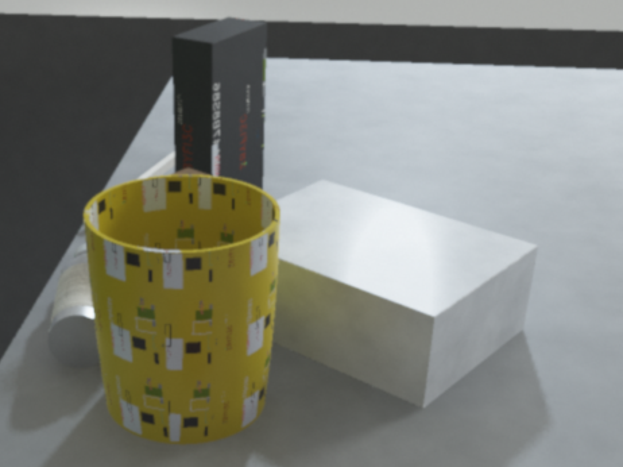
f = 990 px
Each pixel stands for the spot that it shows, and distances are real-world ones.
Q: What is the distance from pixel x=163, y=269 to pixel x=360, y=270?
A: 0.204 m
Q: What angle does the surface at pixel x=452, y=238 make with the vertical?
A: 90°
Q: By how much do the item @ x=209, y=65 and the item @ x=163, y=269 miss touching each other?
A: 0.251 m
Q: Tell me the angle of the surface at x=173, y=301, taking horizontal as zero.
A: 89°
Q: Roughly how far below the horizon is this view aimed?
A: 24°
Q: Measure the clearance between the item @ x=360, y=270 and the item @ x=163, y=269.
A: 0.042 m
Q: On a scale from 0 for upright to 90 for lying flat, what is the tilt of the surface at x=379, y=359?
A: 0°
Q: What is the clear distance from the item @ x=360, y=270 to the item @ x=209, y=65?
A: 0.123 m
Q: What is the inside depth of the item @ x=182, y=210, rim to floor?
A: 0.150 m
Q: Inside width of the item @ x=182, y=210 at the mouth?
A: 0.131 m
